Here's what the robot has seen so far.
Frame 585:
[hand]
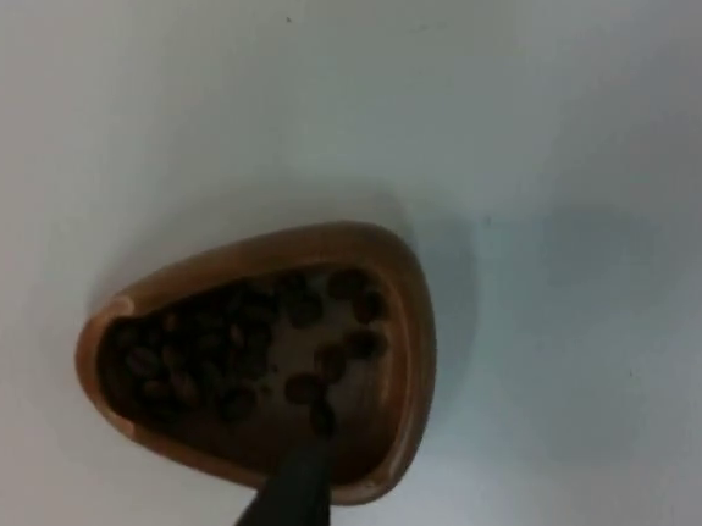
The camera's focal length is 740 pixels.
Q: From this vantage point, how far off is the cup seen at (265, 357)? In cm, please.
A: About 21.4 centimetres.
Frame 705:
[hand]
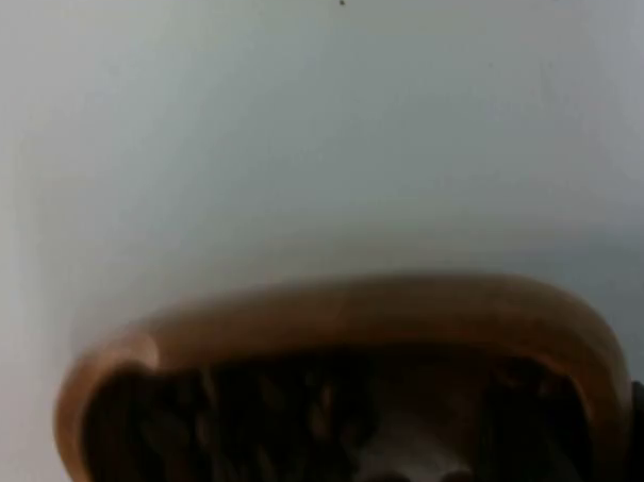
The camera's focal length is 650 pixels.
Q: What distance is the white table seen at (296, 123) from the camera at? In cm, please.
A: About 12.2 centimetres.
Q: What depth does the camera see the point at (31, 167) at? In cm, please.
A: About 12.5 centimetres.
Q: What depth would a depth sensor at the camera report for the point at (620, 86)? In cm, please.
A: About 11.9 centimetres.
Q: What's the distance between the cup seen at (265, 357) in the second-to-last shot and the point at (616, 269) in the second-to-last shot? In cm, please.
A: About 10.4 centimetres.
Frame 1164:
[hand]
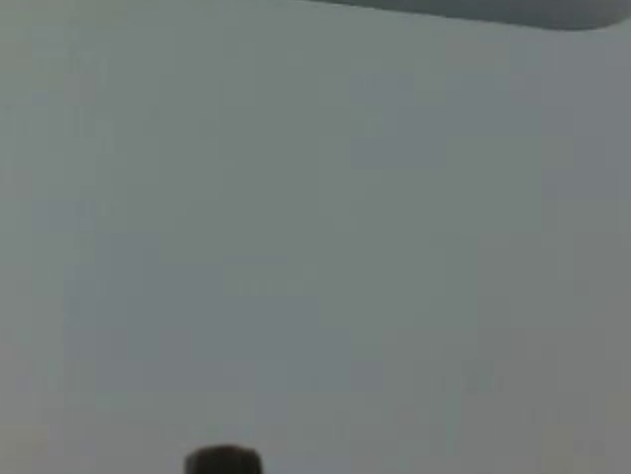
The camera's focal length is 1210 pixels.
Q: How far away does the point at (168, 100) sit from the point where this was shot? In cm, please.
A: About 64.8 centimetres.
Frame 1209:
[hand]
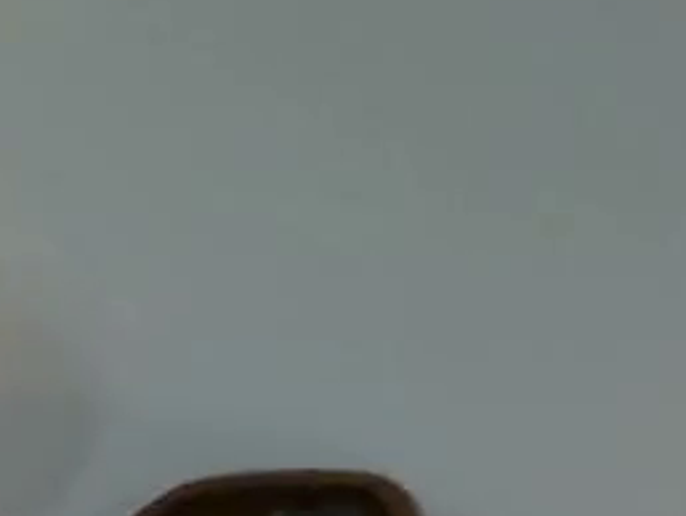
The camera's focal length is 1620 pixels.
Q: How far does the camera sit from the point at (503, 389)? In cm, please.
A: About 57.1 centimetres.
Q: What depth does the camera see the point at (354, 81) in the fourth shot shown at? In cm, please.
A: About 70.1 centimetres.
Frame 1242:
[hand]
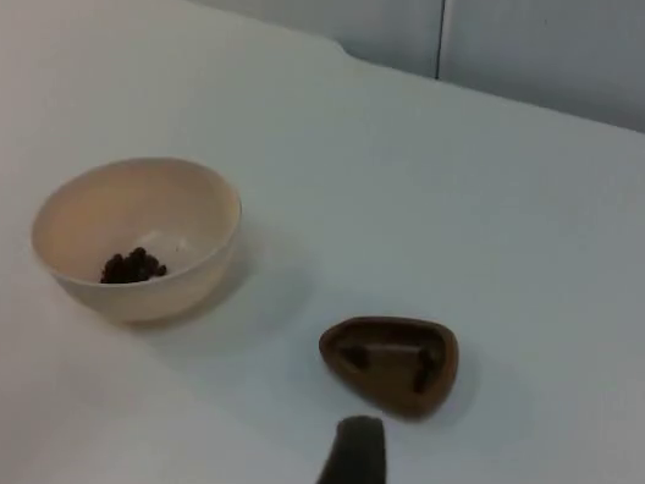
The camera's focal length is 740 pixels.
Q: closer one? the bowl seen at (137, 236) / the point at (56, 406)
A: The point at (56, 406).
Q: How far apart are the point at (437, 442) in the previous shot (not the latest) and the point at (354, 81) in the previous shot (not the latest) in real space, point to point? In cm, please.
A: About 20.4 centimetres.
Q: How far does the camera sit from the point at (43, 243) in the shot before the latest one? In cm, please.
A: About 63.3 centimetres.
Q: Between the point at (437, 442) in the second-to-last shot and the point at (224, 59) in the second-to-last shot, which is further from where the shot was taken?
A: The point at (224, 59) in the second-to-last shot.
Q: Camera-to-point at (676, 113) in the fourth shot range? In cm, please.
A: About 67.8 centimetres.
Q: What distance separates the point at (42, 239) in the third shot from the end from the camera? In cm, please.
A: About 59.3 centimetres.
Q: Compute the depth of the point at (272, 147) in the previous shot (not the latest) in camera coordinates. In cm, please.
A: About 67.0 centimetres.
